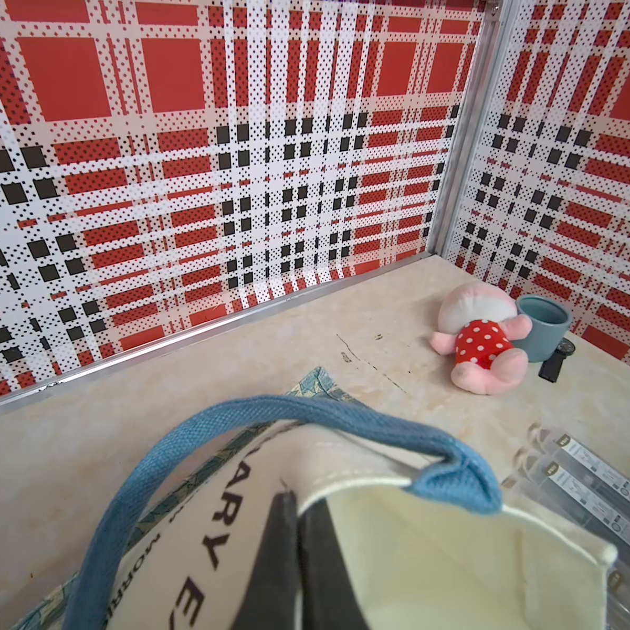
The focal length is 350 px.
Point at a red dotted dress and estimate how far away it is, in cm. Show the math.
Position in the image: (481, 342)
Endpoints: (461, 362), (500, 327)
Apparent size = √((500 - 461)² + (362 - 327)²) = 52 px
True size ≈ 7.1 cm
Depth = focal length · true size / apparent size = 350 · 7.1 / 52 = 47.8 cm
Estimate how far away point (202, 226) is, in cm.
54.9
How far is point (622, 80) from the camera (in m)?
0.509
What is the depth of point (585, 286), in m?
0.633
